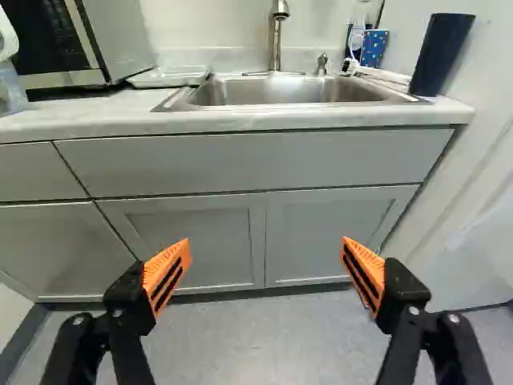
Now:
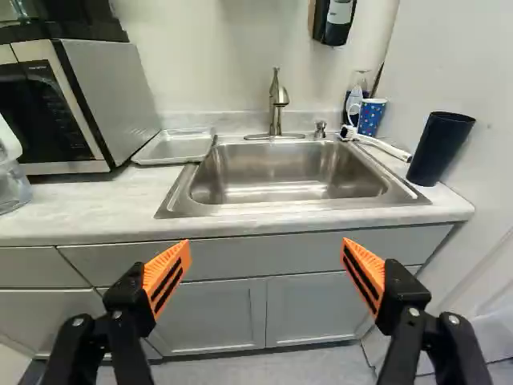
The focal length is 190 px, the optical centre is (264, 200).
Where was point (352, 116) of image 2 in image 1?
[354, 52]
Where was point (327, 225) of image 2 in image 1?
[327, 122]
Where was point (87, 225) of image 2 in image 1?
[84, 118]
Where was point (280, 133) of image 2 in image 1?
[279, 69]
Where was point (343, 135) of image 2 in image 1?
[345, 70]
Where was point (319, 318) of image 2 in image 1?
[317, 252]
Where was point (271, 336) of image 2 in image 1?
[270, 274]
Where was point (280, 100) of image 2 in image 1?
[280, 10]
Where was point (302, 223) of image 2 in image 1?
[302, 118]
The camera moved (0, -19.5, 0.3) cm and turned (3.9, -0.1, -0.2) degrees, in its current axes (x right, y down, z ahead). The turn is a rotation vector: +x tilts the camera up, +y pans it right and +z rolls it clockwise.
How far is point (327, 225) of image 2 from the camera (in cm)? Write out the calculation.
Match in image 1: (327, 122)
Lens distortion: small
Without the rotation = (327, 122) rotated by (-3.9, 0.1, 0.2) degrees = (326, 137)
Parallax in y = 137 - 225 = -88 px
Pixels from centre = 137 - 200 = -63 px
Depth = (focal length * move down - pixels from centre * move ahead) / parallax = (190 * (-19.5) - (-63) * 0.3) / (-88) = (-3705 - (-18.9)) / (-88) = -3686.1 / (-88) = 41.9 cm
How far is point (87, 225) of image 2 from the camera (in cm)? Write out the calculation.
Match in image 1: (84, 118)
Lens distortion: small
Without the rotation = (84, 118) rotated by (-3.9, 0.1, 0.2) degrees = (90, 132)
Parallax in y = 132 - 225 = -93 px
Pixels from centre = 132 - 200 = -68 px
Depth = (focal length * move down - pixels from centre * move ahead) / parallax = (190 * (-19.5) - (-68) * 0.3) / (-93) = (-3705 - (-20.4)) / (-93) = -3684.6 / (-93) = 39.6 cm
